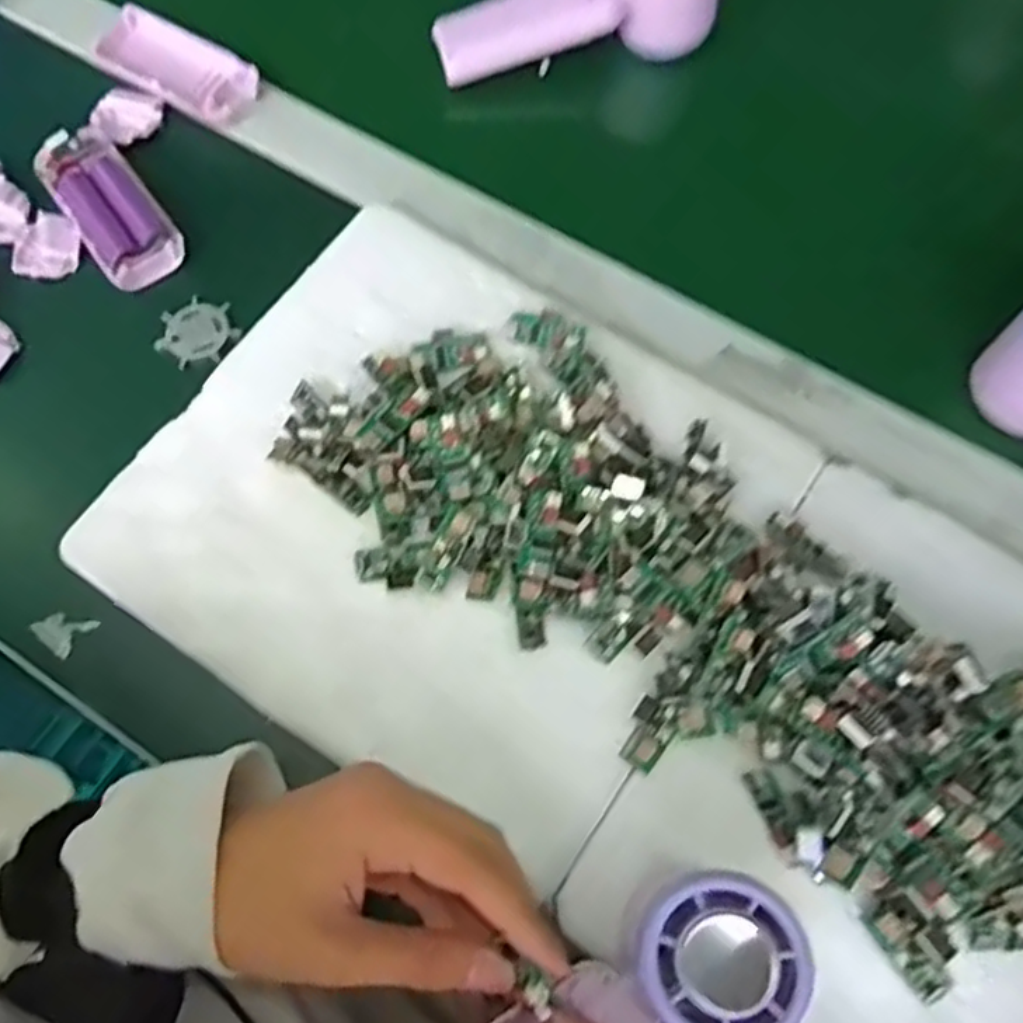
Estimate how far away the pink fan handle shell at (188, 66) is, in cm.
49.4
